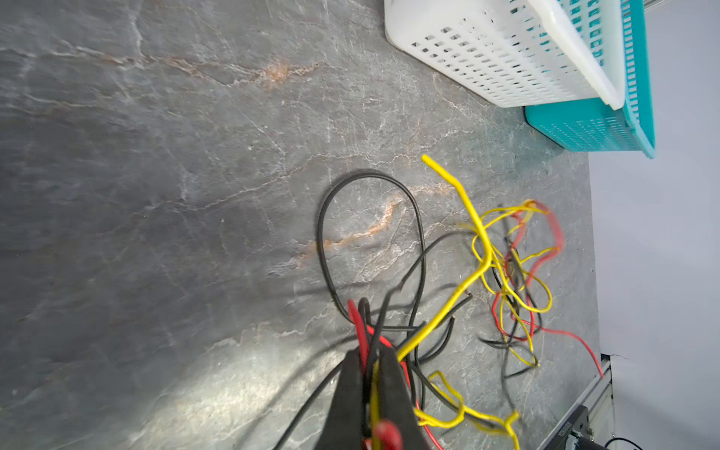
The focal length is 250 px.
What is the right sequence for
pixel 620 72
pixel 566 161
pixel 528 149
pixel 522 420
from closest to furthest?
pixel 620 72
pixel 522 420
pixel 528 149
pixel 566 161

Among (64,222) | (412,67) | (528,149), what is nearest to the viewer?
(64,222)

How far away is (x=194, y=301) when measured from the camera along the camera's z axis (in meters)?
0.120

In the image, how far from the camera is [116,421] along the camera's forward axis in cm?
10.3

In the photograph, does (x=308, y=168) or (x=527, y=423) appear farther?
(x=527, y=423)

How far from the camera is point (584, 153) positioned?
54.9 centimetres

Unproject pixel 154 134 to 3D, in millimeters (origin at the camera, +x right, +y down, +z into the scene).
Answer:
(-96, -37, 115)

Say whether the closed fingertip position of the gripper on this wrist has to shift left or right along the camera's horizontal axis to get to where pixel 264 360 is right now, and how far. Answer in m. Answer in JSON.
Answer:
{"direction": "left", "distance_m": 0.054}

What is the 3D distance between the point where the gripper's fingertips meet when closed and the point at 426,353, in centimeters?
13.9

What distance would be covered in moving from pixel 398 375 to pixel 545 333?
0.391m

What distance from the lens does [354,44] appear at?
186 millimetres

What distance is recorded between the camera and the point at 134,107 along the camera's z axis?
111mm

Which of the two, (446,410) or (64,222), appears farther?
(446,410)

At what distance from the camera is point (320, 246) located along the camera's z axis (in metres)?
0.159

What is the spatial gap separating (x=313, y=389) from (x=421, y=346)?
96mm

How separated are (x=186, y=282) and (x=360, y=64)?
0.172 metres

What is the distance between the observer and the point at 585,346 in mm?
467

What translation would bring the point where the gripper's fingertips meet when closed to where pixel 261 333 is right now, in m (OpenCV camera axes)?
(-0.055, 0.006, 0.043)

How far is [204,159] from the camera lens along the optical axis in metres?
0.126

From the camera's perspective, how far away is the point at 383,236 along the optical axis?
192mm

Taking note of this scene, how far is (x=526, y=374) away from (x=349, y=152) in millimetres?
340

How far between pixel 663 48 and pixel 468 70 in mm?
649

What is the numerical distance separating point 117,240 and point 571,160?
0.640 meters

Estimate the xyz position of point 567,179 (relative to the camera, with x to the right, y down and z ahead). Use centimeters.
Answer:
(37.4, -7.3, 46.7)

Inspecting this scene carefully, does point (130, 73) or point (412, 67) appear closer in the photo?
point (130, 73)

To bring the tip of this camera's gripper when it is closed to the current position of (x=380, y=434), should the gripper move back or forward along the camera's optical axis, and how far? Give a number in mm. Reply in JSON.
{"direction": "back", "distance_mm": 34}

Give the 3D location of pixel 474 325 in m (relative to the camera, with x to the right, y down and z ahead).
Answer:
(0.111, 0.098, 0.256)
